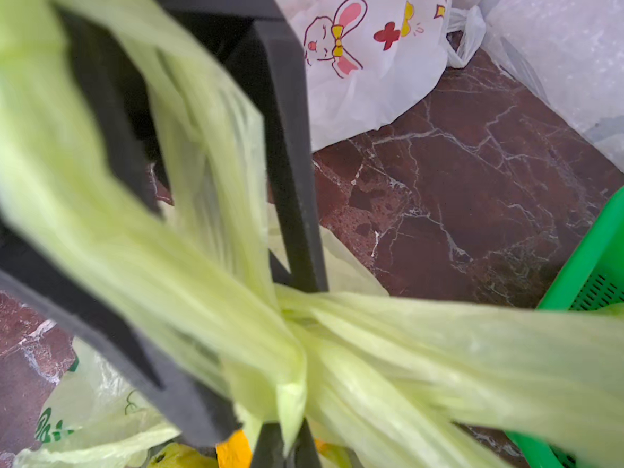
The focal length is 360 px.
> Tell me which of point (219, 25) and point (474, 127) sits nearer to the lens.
Point (219, 25).
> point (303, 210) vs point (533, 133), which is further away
Point (533, 133).
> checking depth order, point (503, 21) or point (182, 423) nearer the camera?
Point (182, 423).
